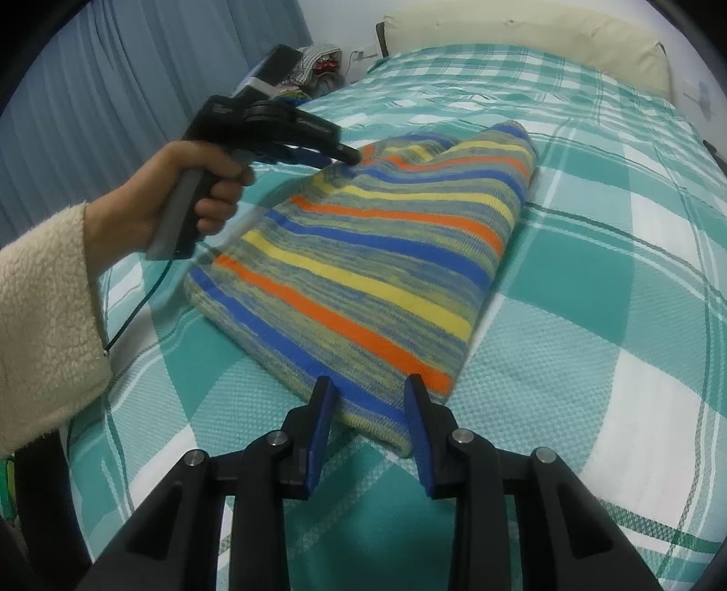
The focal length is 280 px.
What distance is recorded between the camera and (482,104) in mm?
430

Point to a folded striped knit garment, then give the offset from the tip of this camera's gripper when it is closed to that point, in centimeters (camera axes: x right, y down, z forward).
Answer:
[386,254], offset (1.0, -6.9, 2.2)

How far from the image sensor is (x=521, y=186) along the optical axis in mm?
153

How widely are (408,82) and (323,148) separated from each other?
3.627 ft

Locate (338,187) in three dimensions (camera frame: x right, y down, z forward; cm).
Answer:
(-2.5, -10.9, 22.5)

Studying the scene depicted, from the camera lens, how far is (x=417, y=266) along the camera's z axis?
13.8cm

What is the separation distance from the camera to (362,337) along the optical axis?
0.13 meters

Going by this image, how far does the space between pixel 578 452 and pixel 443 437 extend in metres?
0.06

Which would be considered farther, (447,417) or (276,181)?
(276,181)

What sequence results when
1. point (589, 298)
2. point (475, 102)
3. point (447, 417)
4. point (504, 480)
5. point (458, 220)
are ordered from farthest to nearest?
point (475, 102), point (458, 220), point (589, 298), point (447, 417), point (504, 480)

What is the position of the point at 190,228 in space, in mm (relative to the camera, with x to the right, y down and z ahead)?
(-143, -69, 186)

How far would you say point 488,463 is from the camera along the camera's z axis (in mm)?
62

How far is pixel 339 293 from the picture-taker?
5.77 inches

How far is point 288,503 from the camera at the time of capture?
3.72 inches

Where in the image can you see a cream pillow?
(522, 32)

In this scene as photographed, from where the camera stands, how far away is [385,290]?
13.7cm

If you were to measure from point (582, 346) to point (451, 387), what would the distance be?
0.205ft

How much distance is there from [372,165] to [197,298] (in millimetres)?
183

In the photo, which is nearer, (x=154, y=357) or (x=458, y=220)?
(x=458, y=220)
